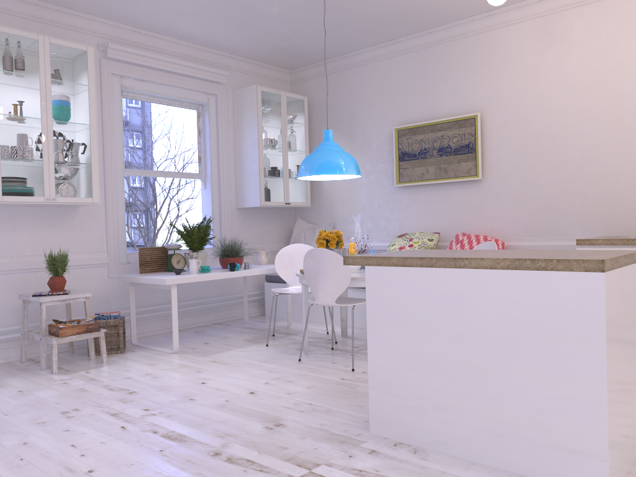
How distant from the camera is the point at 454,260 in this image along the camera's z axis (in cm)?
229

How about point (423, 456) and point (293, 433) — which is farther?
point (293, 433)

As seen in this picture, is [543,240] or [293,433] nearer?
[293,433]

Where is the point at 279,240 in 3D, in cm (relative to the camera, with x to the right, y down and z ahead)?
(-47, 2, 671)

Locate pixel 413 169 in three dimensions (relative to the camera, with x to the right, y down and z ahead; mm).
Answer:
(989, -707, 5676)

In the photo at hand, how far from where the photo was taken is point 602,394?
1935mm

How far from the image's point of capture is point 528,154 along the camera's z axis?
496 cm

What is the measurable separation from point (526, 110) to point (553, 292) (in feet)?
11.1

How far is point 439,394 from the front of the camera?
2364 mm

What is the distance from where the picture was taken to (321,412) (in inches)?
116

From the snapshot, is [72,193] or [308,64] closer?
[72,193]

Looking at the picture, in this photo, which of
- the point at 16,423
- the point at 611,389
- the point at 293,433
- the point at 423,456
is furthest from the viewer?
the point at 16,423

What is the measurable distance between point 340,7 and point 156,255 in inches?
110

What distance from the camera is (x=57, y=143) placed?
4.33 m

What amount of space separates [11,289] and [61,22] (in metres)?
2.30

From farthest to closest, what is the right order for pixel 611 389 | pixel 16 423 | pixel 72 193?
pixel 72 193 > pixel 16 423 > pixel 611 389

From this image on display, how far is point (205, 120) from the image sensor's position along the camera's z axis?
602cm

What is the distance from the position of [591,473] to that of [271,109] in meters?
4.93

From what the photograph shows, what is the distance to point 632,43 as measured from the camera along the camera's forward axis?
439cm

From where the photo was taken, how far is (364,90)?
6138 millimetres

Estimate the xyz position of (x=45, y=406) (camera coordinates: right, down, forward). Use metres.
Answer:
(-1.58, 0.97, 3.19)

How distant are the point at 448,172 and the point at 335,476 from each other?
3.81 m

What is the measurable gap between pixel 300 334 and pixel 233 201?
6.09 ft
